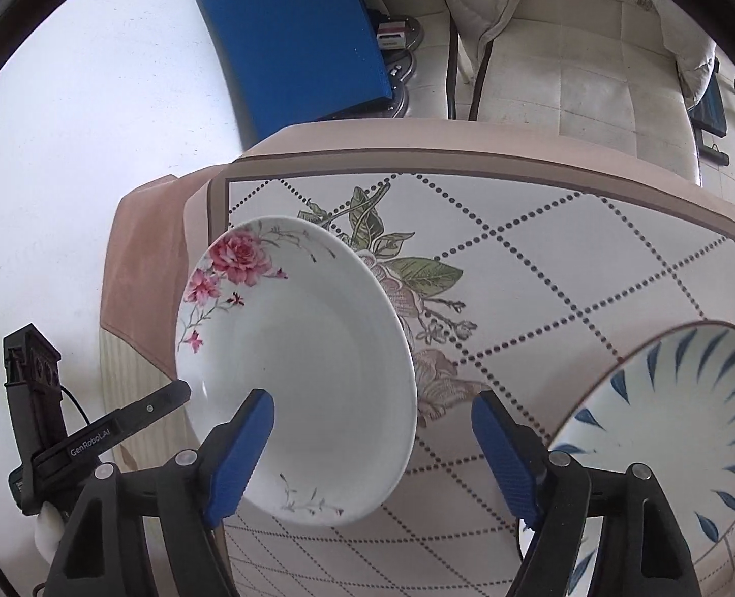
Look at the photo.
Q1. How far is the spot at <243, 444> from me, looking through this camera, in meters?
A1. 0.084 m.

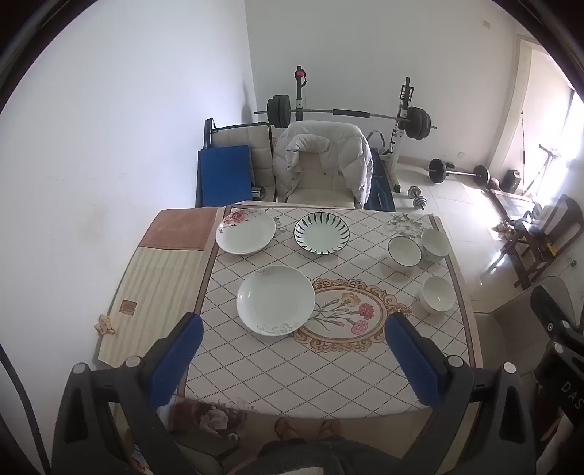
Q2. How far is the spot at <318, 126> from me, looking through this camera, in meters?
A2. 1.107 m.

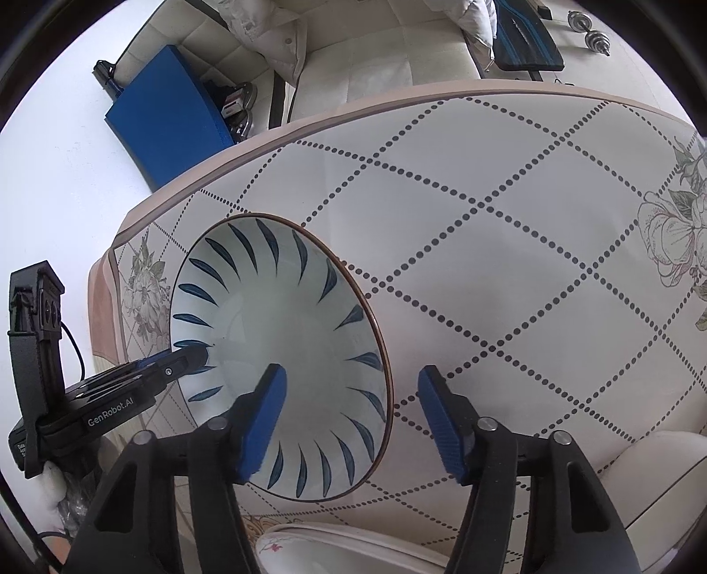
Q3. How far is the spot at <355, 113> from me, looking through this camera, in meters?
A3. 0.139 m.

